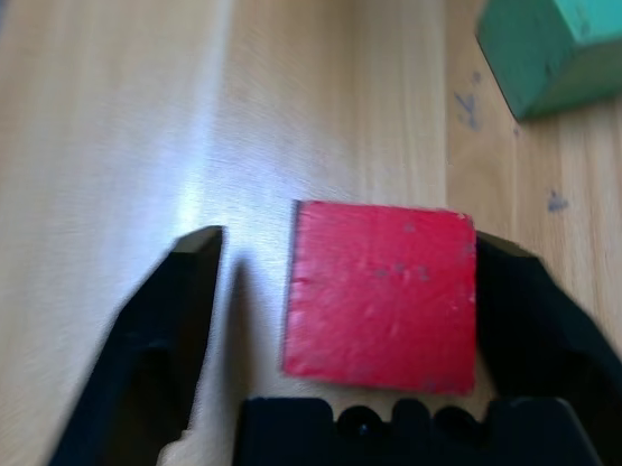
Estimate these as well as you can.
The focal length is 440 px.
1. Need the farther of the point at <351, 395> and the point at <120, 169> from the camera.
The point at <120, 169>.
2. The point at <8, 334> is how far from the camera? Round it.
0.13 metres.
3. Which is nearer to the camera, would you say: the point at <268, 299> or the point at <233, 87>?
The point at <268, 299>.
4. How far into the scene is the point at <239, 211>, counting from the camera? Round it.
0.14 metres.
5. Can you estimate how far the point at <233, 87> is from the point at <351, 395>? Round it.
0.11 metres.
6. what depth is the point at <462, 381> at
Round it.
0.10 metres.
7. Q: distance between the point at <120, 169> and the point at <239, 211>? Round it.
0.04 metres.
